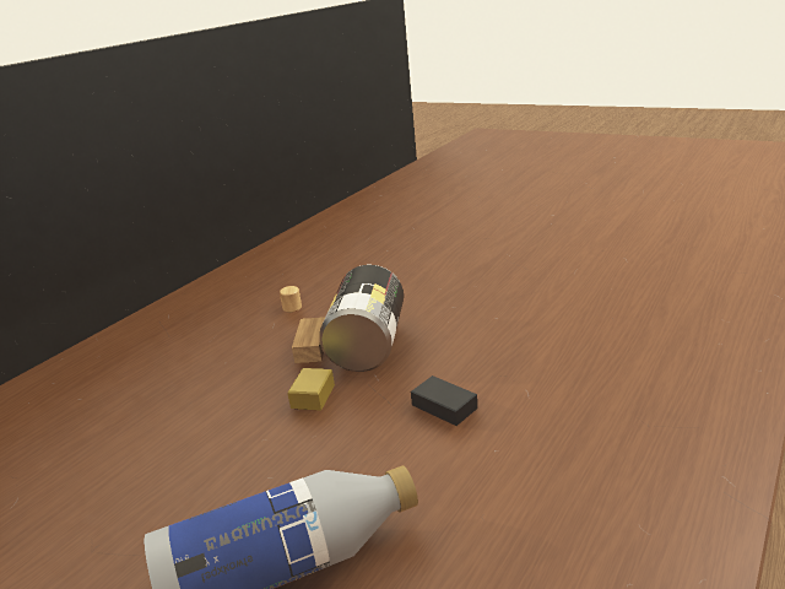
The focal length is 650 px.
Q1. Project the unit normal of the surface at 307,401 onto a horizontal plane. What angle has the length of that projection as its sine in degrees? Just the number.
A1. 90

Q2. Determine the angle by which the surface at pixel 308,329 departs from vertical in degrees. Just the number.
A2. 90

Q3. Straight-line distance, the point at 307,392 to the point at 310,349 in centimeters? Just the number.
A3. 9

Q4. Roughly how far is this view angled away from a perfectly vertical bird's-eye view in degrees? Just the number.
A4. 63

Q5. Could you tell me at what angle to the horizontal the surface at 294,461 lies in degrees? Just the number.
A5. 0

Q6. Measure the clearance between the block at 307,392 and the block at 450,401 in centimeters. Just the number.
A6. 8

